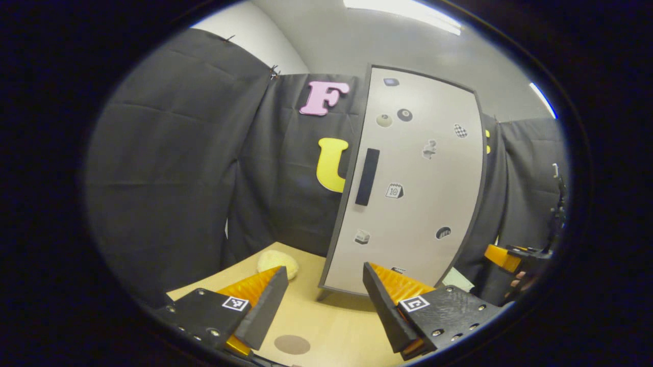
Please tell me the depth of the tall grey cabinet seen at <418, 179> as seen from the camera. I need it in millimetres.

The depth is 340 mm.

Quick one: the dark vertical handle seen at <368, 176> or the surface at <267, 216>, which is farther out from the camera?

Probably the surface at <267, 216>.

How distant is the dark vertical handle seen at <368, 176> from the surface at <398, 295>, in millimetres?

316 mm

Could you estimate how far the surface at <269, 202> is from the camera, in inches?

The depth is 35.7 in.

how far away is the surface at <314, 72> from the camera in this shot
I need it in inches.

I'd estimate 96.1 in.

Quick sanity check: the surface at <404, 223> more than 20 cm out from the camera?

yes

